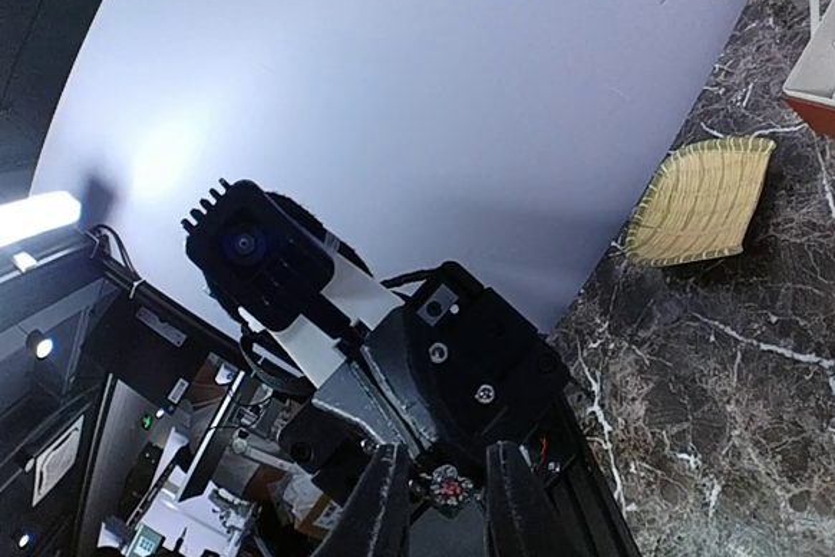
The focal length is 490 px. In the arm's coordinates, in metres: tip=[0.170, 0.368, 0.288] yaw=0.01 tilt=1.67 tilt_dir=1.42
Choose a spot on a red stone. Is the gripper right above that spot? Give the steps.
Red stone: at (451, 487)
Going straight down, the gripper lands at: (455, 467)
Gap right in the picture ≈ -0.005 m
Gap up in the picture ≈ -0.001 m
Picture right, in the arm's axes = (cos(yaw), sin(yaw)) = (cos(0.01), sin(0.01)) = (1.000, 0.010)
Picture up, in the arm's axes = (-sin(yaw), cos(yaw)) = (-0.010, 1.000)
Move = gap right * picture right + gap up * picture up = -0.005 * (1.000, 0.010) + (-0.001) * (-0.010, 1.000) = (-0.005, -0.001) m
New position = tip + move = (0.170, 0.368) + (-0.005, -0.001) = (0.165, 0.367) m
Distance to move = sqrt((-0.005)^2 + (-0.001)^2) = 0.005 m
Lined up (within 0.02 m)? 0.005 < 0.02, so yes
